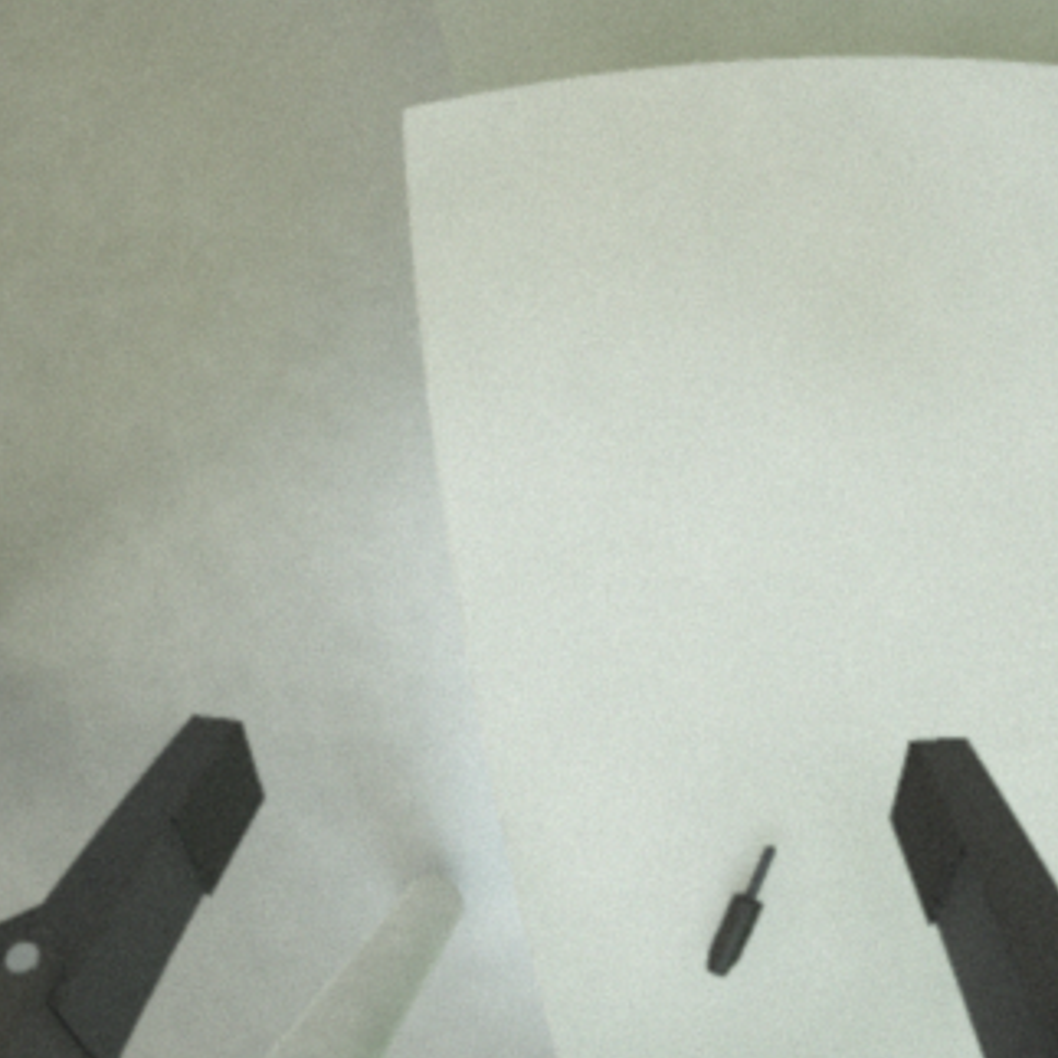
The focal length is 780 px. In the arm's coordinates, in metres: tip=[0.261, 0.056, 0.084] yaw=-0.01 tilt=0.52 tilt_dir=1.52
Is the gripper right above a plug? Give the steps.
Plug: pixel (738, 922)
Spot straight below the gripper: (588, 713)
Error right in the image ≈ 0.046 m
Error up in the image ≈ -0.063 m
Image right, in the arm's axes = (cos(yaw), sin(yaw)) = (cos(-0.01), sin(-0.01)) = (1.000, -0.010)
Image up, in the arm's axes = (-sin(yaw), cos(yaw)) = (0.010, 1.000)
Move = error right × image right + error up × image up = 0.046 × (1.000, -0.010) + (-0.063) × (0.010, 1.000) = (0.045, -0.063) m
Target = tip + move = (0.261, 0.056) + (0.045, -0.063) = (0.306, -0.007) m
Length of the move = √(0.045² + (-0.063)²) = 0.077 m
Lined up (within 0.02 m)? 0.077 ≥ 0.02, so no
